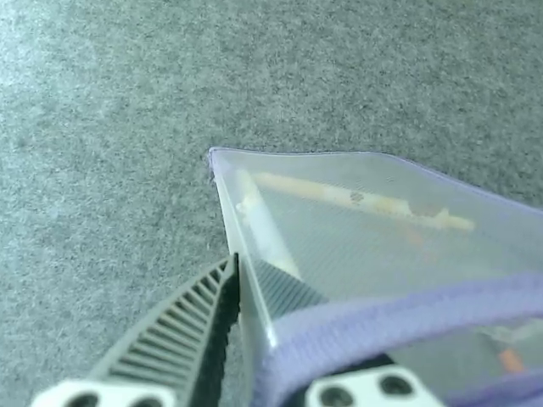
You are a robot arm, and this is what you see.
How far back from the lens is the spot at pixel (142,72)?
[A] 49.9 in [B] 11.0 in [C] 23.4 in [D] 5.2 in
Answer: B
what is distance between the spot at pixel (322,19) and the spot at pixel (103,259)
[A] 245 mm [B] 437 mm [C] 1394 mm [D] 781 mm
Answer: A
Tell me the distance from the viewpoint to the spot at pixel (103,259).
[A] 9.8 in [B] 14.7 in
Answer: A
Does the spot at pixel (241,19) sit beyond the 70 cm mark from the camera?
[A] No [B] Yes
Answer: A
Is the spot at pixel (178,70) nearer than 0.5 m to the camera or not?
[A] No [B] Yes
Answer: B
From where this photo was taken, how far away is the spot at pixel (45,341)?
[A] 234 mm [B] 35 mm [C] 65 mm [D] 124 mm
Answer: A
